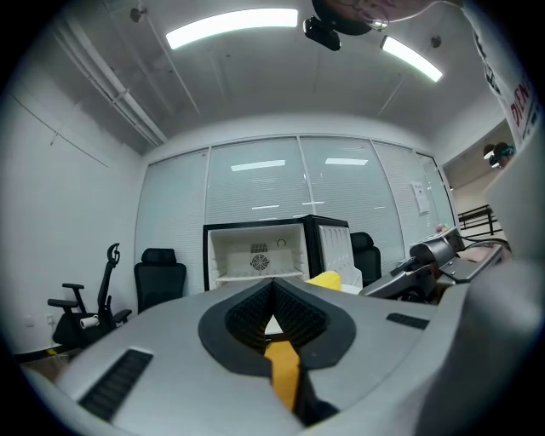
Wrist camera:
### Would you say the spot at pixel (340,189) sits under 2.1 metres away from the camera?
yes

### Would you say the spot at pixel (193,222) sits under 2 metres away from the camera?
yes

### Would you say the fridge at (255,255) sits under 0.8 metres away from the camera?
yes

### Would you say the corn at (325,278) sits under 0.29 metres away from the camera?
yes

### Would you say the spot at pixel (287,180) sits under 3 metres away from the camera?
yes

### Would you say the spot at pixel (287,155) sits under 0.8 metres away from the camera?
no

